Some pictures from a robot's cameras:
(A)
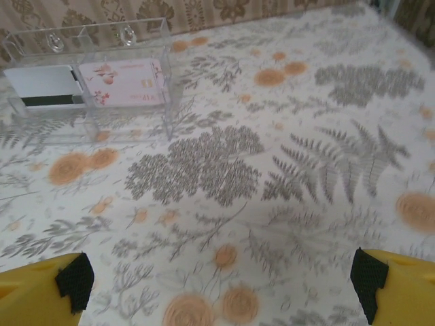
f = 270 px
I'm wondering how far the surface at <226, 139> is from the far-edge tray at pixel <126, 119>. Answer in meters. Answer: roughly 0.141 metres
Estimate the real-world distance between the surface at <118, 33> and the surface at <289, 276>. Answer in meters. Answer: roughly 0.503 metres
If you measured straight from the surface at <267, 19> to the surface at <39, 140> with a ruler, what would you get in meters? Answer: roughly 0.414 metres
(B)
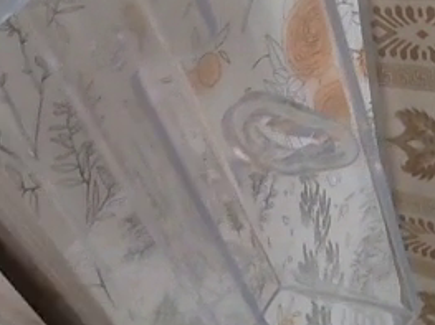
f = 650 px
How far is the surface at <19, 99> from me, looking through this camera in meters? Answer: roughly 0.168 metres
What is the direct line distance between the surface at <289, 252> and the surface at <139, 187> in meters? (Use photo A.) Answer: roughly 0.163 metres
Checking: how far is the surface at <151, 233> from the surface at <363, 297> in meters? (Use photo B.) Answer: roughly 0.184 metres
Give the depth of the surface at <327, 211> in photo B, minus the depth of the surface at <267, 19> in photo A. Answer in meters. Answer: -0.154 metres
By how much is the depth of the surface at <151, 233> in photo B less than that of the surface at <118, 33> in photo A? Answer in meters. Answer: 0.274 metres
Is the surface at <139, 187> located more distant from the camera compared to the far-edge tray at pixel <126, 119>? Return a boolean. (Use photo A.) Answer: false
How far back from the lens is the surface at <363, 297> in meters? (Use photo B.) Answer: roughly 0.367 metres
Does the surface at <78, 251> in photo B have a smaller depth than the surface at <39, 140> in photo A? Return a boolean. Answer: true
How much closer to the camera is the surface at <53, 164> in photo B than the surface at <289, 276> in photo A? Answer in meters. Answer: 0.030 metres
